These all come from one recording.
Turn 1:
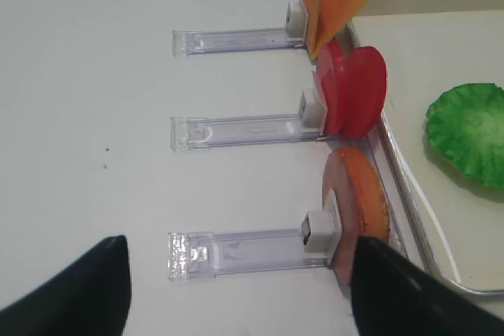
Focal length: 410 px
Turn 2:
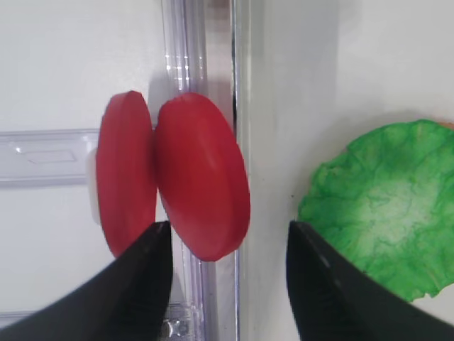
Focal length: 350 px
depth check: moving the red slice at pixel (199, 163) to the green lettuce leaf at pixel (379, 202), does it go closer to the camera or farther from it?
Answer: Farther
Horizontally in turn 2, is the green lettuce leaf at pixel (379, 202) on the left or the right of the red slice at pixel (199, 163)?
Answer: Right
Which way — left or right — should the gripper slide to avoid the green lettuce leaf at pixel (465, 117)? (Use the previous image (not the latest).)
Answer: Left
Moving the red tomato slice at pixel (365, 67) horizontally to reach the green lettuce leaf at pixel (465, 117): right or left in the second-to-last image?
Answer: Right
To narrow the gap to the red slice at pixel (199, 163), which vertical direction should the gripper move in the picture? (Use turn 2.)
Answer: Up
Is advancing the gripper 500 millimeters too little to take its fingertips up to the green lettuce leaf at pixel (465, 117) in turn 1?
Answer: No
